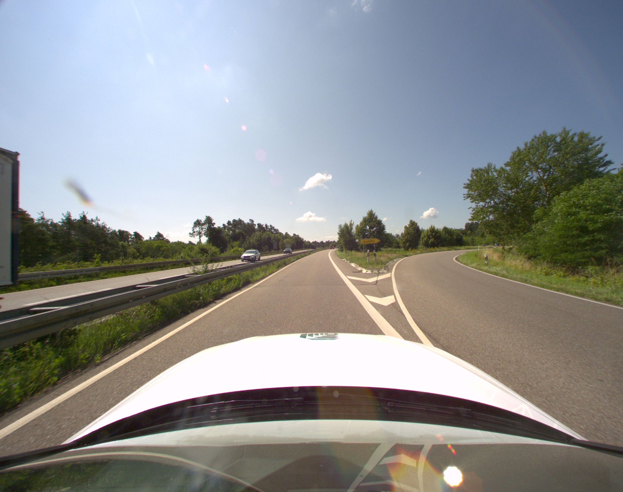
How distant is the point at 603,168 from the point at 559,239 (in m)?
17.4

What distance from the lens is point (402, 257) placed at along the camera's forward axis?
27902 millimetres

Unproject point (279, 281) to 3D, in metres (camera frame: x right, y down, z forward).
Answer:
(-1.71, 1.73, 11.09)

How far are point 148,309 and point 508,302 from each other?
8.94 metres

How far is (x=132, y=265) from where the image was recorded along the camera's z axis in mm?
17707

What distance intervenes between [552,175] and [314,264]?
3008 centimetres

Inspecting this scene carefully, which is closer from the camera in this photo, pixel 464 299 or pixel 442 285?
pixel 464 299

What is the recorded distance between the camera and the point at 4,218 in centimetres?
526

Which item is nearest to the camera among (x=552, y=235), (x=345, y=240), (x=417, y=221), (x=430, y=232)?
(x=552, y=235)

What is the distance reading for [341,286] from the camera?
917 centimetres

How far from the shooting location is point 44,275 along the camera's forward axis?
599cm

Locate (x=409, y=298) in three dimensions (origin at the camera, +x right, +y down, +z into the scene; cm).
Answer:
(279, 157, 693)

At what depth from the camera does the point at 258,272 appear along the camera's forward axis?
504 inches

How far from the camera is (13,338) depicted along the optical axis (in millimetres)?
2766

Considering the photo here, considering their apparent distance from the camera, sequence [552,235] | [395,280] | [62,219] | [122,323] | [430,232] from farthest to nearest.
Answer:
[430,232], [552,235], [395,280], [62,219], [122,323]

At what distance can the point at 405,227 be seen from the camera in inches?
2720

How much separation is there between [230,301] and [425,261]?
18.4 meters

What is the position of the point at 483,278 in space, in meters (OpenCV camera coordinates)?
(7.69, 1.54, 10.70)

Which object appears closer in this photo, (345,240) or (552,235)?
(552,235)

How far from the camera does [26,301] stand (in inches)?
252

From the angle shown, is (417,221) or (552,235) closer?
(552,235)

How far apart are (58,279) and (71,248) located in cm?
93

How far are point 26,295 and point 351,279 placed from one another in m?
10.6
